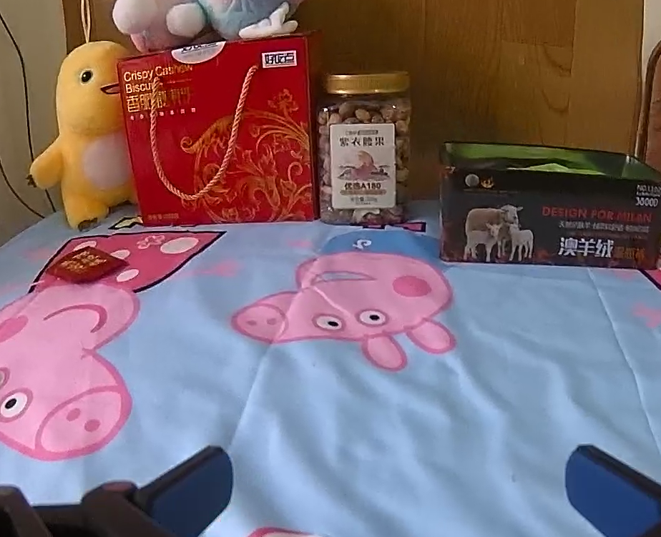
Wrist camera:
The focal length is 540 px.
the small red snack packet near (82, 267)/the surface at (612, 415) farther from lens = the small red snack packet near (82, 267)
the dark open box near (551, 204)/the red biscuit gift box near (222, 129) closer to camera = the dark open box
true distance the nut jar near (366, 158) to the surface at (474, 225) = 13.6 centimeters
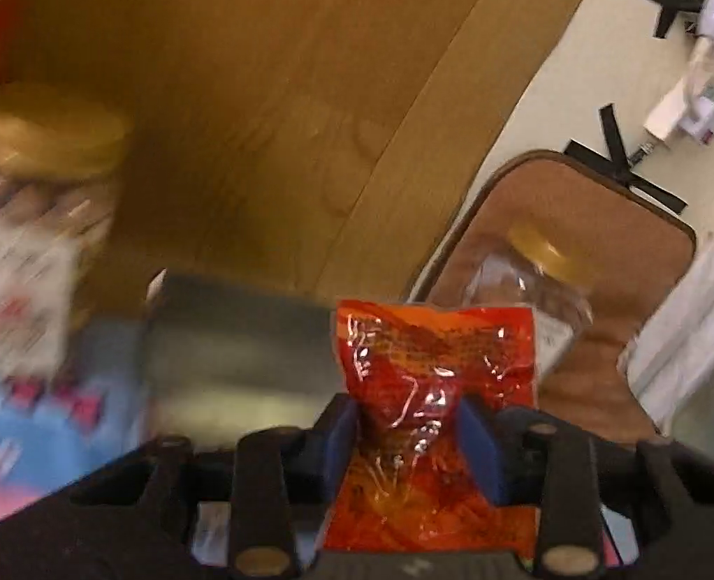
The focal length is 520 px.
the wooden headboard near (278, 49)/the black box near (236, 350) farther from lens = the wooden headboard
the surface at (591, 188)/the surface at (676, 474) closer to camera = the surface at (676, 474)
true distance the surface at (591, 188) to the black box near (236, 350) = 36.7 centimeters
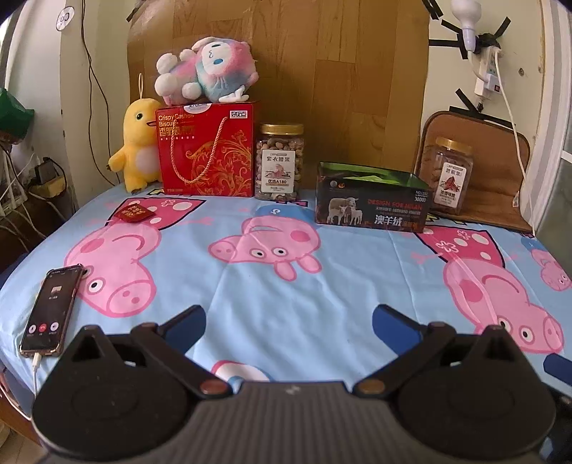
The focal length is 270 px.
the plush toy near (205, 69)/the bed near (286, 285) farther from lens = the plush toy
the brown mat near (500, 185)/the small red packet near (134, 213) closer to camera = the small red packet
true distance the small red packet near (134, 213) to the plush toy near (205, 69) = 30.7 centimeters
